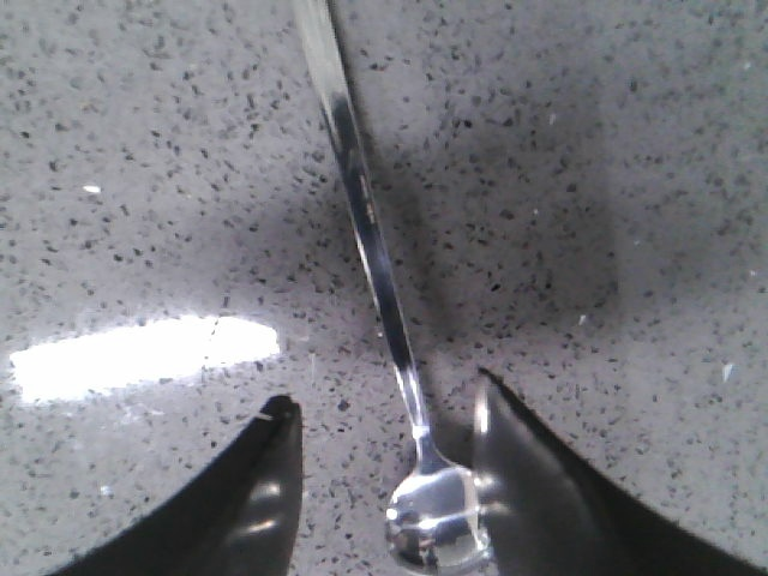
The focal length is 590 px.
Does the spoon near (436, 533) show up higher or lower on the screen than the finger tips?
lower
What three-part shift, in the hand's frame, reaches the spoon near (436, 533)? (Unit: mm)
right by 14, down by 66, forward by 44
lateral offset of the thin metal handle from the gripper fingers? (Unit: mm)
left by 15
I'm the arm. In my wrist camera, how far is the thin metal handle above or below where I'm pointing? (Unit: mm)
up by 58
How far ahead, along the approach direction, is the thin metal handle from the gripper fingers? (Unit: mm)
64
